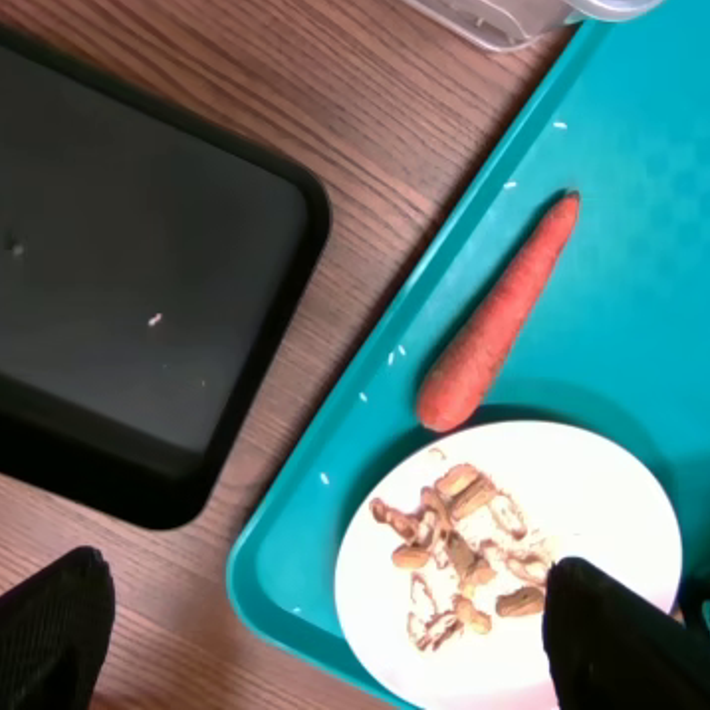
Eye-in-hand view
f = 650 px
Prompt: Someone who gets it right says the carrot is on which side of the gripper in the camera view, right or left?
Response: right

Prompt: As seen from the camera, a string stretched from the carrot to the gripper would run in which direction, left or right?
Response: left

